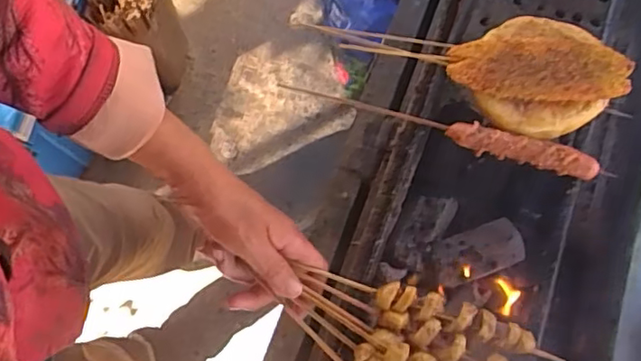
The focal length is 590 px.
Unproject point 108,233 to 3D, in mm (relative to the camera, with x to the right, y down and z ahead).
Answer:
(-243, 61, 682)

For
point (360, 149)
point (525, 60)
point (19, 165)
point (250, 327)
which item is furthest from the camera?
point (250, 327)

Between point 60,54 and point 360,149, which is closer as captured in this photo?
point 60,54

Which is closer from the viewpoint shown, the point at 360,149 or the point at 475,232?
the point at 475,232

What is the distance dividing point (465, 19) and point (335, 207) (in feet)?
0.920

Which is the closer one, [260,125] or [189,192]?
[189,192]

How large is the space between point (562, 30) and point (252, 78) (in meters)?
0.939

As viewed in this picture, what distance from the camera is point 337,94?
135.4 centimetres

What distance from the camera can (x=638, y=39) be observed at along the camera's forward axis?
1.852 feet

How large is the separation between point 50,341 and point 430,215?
0.341m

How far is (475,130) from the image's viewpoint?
1.596 ft

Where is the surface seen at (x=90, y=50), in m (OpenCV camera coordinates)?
(-0.146, -0.082, 0.378)

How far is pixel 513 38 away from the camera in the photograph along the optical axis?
1.660ft

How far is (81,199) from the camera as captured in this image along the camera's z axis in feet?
2.187

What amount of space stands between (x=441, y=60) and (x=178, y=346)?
2.955 ft

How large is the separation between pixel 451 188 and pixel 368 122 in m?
0.242

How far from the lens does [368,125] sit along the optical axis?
78.7cm

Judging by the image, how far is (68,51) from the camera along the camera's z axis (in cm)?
36.8

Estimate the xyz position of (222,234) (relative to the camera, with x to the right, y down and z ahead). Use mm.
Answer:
(-72, 40, 437)

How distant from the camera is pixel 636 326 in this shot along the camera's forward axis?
49.0cm

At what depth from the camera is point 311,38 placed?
1.355 m

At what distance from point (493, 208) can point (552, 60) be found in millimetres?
143

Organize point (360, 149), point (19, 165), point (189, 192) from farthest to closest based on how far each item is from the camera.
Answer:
point (360, 149) → point (19, 165) → point (189, 192)
